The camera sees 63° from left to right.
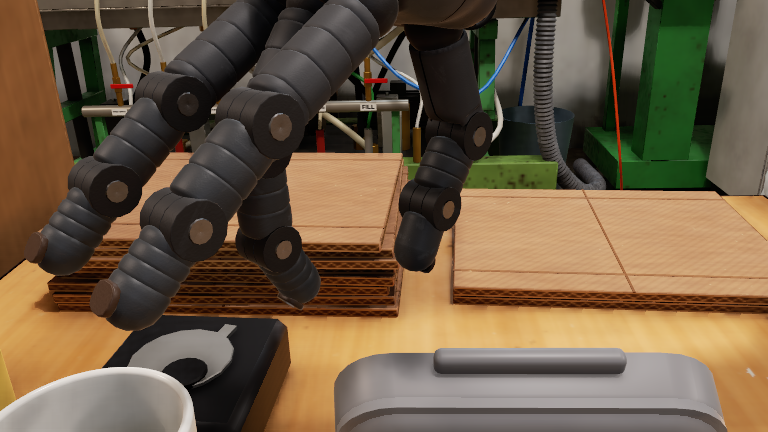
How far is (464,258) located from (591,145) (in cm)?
284.9

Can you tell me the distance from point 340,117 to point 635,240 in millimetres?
3020

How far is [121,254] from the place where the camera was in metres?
0.480

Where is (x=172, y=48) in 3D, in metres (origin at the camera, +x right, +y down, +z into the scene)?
(-1.129, -0.894, 3.378)

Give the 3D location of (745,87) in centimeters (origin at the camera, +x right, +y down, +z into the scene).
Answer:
(137.5, -48.9, 240.6)

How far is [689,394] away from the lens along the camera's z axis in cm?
22.4

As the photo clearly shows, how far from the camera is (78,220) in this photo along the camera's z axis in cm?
18.2

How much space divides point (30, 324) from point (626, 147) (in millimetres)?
2861

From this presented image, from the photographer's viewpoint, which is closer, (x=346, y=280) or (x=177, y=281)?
(x=177, y=281)

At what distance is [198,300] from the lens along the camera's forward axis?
0.490 m

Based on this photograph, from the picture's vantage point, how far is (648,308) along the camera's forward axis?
0.478m

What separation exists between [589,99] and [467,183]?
50.08 inches

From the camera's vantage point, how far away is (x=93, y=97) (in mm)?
2838

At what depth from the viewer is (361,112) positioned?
2.642 metres

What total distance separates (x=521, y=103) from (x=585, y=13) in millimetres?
604

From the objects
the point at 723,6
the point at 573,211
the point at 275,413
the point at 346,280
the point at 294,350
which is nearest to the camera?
the point at 275,413

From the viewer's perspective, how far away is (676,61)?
2.593m

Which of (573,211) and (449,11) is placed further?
(573,211)

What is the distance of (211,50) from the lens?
0.654 feet

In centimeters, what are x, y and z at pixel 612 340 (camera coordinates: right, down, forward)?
(16.1, 8.7, 44.5)

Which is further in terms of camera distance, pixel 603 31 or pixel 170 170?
pixel 603 31

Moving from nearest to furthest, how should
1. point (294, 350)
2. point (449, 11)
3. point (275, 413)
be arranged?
point (449, 11), point (275, 413), point (294, 350)

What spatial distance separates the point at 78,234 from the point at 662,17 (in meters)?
2.755
